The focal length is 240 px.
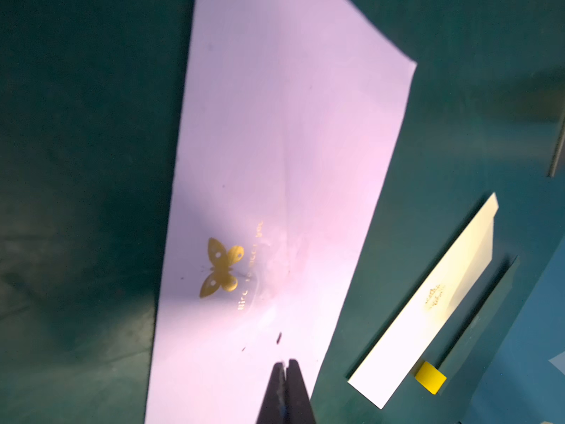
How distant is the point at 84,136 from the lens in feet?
0.23

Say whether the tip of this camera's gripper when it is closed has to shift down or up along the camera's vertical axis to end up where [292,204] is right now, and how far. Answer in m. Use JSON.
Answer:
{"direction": "up", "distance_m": 0.059}

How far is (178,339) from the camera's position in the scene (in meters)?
0.10

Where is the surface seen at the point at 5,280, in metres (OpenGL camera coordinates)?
(-0.081, -0.019, -0.070)

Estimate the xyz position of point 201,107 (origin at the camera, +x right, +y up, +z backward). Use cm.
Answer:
(-2.7, 3.3, -8.3)

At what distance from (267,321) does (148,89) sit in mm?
109

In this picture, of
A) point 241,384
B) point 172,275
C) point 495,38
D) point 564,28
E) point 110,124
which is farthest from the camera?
point 564,28

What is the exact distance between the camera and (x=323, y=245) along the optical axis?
132mm

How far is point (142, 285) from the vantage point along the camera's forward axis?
8.9 centimetres

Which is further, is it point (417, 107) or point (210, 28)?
point (417, 107)

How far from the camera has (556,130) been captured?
268 millimetres

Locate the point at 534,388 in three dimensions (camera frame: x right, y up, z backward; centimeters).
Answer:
(56.1, -36.5, -49.2)

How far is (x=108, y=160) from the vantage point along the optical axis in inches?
2.93

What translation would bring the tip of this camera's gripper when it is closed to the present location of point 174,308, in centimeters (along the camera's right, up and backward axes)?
(-4.7, 1.8, -0.6)

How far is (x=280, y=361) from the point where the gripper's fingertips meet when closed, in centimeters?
5.9

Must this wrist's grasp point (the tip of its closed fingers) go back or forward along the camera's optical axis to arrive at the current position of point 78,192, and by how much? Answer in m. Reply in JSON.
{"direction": "back", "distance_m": 0.019}

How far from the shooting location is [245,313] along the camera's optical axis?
11.8 cm

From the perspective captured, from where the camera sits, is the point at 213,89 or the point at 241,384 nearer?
the point at 213,89

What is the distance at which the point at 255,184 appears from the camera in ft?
0.33

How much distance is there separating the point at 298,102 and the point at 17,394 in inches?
5.56

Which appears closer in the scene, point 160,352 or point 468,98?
point 160,352

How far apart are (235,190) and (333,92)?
60mm

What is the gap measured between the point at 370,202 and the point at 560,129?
0.32 m

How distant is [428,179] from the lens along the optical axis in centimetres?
16.7

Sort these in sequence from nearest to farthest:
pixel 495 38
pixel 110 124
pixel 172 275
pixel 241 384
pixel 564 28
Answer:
1. pixel 110 124
2. pixel 172 275
3. pixel 241 384
4. pixel 495 38
5. pixel 564 28
